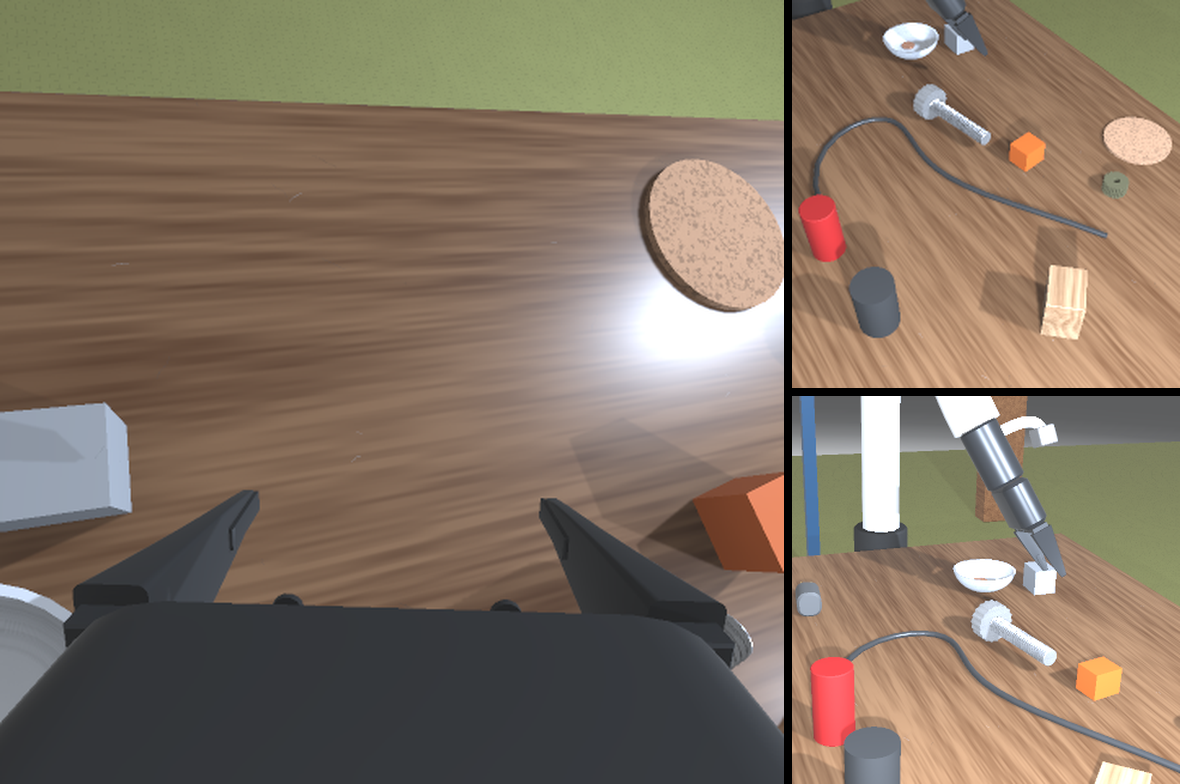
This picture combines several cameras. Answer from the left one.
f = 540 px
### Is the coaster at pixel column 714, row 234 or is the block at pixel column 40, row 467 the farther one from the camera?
coaster

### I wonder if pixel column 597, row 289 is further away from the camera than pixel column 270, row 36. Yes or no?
No

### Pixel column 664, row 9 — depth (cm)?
154.8

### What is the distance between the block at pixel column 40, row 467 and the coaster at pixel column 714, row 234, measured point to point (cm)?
34.2

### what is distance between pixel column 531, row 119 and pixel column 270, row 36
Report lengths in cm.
110.5

